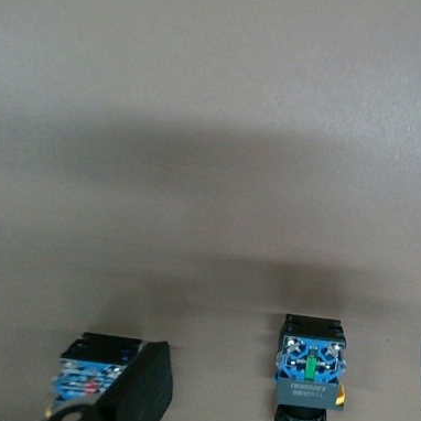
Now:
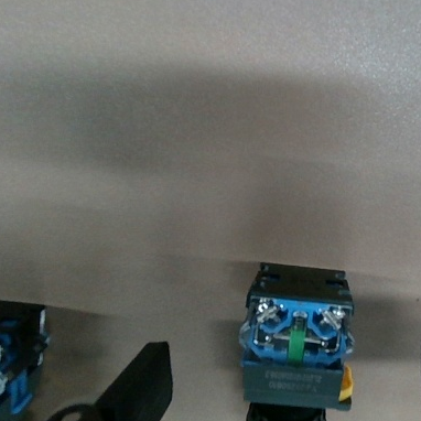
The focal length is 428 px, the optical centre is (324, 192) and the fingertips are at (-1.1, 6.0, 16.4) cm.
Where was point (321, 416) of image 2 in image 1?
[324, 415]
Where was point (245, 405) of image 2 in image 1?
[275, 406]
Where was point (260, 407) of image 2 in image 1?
[286, 407]
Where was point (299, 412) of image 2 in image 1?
[310, 411]
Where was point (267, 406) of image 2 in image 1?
[290, 406]
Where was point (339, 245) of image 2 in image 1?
[337, 303]
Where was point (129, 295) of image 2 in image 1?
[203, 333]
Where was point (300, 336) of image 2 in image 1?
[313, 361]
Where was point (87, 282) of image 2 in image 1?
[172, 325]
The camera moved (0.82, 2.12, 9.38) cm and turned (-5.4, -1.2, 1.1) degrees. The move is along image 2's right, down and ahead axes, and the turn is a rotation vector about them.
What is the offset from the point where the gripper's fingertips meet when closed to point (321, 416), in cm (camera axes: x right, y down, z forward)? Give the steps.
Match in image 1: (324, 415)
Lens distortion: small
With the camera's turn undone = (324, 415) rotated by (5.4, 1.2, -1.1) degrees = (337, 366)
Shift in y = 366 - 416 = -50 px
Pixels from centre = 366 - 192 = 174 px
Depth = (focal length * move down - pixels from centre * move ahead) / shift = (428 * 2.12 - 174 * 9.38) / (-50) = (907.36 - 1632.12) / (-50) = -724.76 / (-50) = 14.5 cm
Right of the camera = (x - centre x) * depth / focal length = (321 - 324) * 14.5 / 428 = -0.1 cm
Down from the camera = (y - centre y) * depth / focal length = (416 - 192) * 14.5 / 428 = 7.6 cm
From the fingertips = (right, down, depth) - fingertips = (-0.1, 7.6, 14.5) - (-1.1, 6.0, 16.4) = (1.0, 1.6, -1.9) cm
Between the fingers? maybe
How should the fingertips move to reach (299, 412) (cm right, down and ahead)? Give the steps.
Match in image 1: (310, 411)
Lens distortion: small
With the camera's turn undone = (310, 411) rotated by (5.4, 1.2, -1.1) degrees = (323, 362)
Shift in y = 362 - 412 = -50 px
Pixels from centre = 362 - 192 = 170 px
Depth = (focal length * move down - pixels from centre * move ahead) / shift = (428 * 2.12 - 170 * 9.38) / (-50) = (907.36 - 1594.6) / (-50) = -687.24 / (-50) = 13.7 cm
Right of the camera = (x - centre x) * depth / focal length = (299 - 324) * 13.7 / 428 = -0.8 cm
Down from the camera = (y - centre y) * depth / focal length = (412 - 192) * 13.7 / 428 = 7.0 cm
From the fingertips = (right, down, depth) - fingertips = (-0.8, 7.0, 13.7) - (-1.1, 6.0, 16.4) = (0.3, 1.0, -2.7) cm
Between the fingers? maybe
